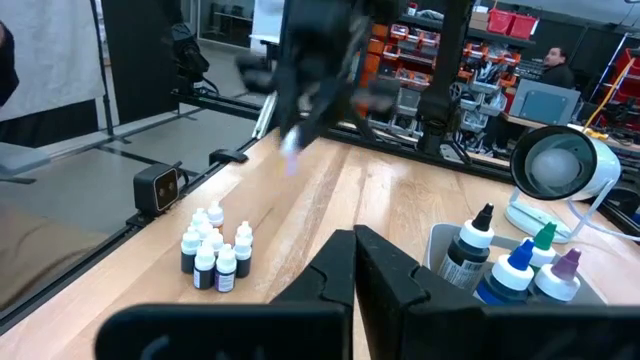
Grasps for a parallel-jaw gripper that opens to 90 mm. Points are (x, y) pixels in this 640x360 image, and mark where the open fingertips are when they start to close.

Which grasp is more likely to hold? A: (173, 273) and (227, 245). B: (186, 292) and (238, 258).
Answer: A

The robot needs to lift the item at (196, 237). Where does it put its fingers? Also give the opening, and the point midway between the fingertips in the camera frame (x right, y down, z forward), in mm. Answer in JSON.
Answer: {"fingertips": [[174, 250], [246, 285]], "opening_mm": 86, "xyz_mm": [-108, 82, 312]}

